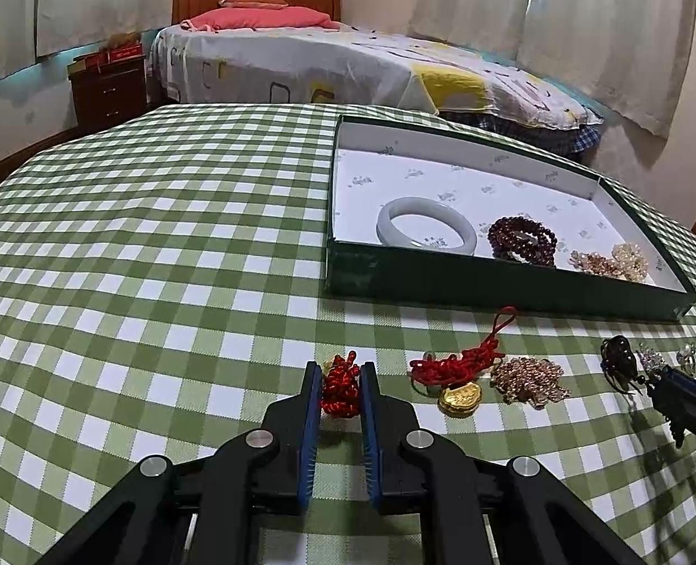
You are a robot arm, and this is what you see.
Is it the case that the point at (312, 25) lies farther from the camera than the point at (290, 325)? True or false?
True
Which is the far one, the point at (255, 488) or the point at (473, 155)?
The point at (473, 155)
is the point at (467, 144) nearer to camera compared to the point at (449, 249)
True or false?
False
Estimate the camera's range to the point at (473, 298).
7.2 inches
